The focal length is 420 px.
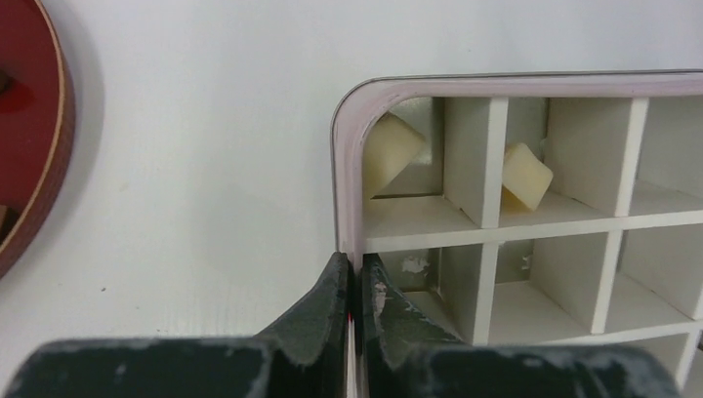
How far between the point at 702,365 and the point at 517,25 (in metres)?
0.238

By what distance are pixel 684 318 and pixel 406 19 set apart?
0.803ft

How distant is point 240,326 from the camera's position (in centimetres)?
24.4

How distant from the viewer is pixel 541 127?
0.175m

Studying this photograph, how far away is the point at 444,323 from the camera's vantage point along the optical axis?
16.3 centimetres

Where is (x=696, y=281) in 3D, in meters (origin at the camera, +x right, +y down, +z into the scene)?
(0.131, 0.031, 0.154)

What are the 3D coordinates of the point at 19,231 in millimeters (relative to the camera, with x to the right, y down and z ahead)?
(-182, 18, 233)

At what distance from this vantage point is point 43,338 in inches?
9.47

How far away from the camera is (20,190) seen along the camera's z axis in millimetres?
260

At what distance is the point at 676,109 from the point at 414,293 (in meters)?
0.127

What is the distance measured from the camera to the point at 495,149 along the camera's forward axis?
0.406 ft

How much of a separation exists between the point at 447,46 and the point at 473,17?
0.106ft

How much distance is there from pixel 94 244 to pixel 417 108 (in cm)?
21.2

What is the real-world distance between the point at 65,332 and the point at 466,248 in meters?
0.232

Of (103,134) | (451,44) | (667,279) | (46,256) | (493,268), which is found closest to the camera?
(493,268)

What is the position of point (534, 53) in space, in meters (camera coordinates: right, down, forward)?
(0.131, -0.104, 0.299)

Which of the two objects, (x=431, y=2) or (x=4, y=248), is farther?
(x=431, y=2)

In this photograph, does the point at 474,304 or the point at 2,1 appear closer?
the point at 474,304

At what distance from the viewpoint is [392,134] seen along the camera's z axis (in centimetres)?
15.3

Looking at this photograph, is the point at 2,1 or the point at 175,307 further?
the point at 2,1

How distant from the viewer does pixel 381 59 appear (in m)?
0.294

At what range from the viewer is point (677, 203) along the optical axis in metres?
0.148

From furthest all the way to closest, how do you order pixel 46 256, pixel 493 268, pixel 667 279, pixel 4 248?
pixel 46 256, pixel 4 248, pixel 667 279, pixel 493 268
